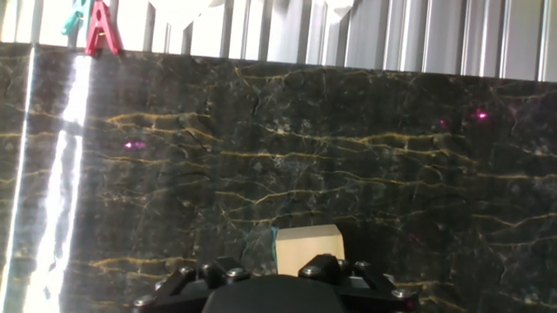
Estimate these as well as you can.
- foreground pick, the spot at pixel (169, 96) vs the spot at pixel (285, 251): the spot at pixel (285, 251)
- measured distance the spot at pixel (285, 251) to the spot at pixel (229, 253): 8.3 cm
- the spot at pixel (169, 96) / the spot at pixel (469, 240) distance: 33.0 cm
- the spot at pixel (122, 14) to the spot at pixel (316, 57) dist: 20.3 cm
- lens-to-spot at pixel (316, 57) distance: 39.7 cm
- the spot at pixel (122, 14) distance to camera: 40.3 cm
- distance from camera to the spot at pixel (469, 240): 38.6 cm
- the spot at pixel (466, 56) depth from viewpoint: 39.3 cm
